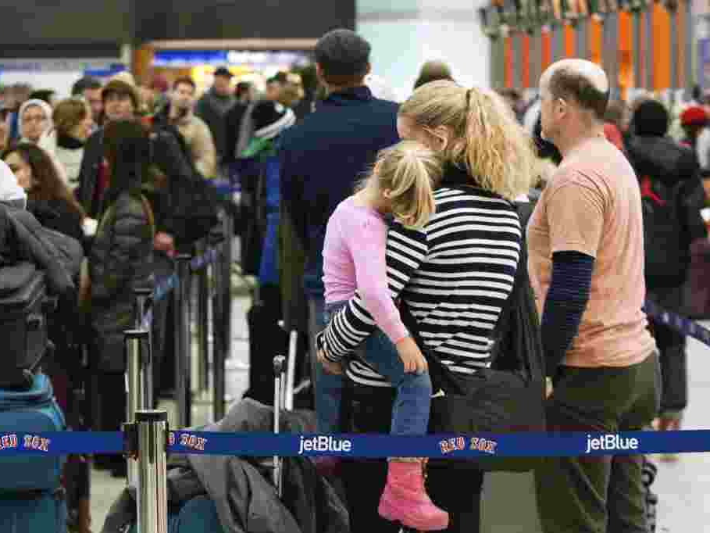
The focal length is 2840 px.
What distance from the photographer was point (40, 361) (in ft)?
31.4

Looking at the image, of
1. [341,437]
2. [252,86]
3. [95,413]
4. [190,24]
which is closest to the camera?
[341,437]

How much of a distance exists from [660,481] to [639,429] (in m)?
5.63

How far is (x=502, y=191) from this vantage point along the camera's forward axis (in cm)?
762

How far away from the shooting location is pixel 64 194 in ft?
42.2

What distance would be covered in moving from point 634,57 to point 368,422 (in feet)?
132

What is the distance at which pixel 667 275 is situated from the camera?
48.5ft

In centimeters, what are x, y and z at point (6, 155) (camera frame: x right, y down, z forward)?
(-159, -51, 1296)

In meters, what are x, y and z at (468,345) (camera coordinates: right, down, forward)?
(0.30, 0.21, 7.58)

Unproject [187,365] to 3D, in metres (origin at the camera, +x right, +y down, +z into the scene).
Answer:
(-0.81, 0.48, 13.70)

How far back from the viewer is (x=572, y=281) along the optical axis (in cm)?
795

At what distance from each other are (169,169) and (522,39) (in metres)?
49.2

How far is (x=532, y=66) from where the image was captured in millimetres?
63439

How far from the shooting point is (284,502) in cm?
821

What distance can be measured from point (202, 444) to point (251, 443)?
132 millimetres

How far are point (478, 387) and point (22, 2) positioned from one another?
4539 centimetres

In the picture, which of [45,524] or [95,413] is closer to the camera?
[45,524]

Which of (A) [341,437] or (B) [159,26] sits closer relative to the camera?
(A) [341,437]

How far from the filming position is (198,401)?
56.2 feet

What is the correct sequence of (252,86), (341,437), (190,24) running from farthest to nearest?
(190,24) → (252,86) → (341,437)

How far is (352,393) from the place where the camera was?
7.85m

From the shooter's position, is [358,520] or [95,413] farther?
[95,413]

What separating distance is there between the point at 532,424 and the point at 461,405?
219 millimetres
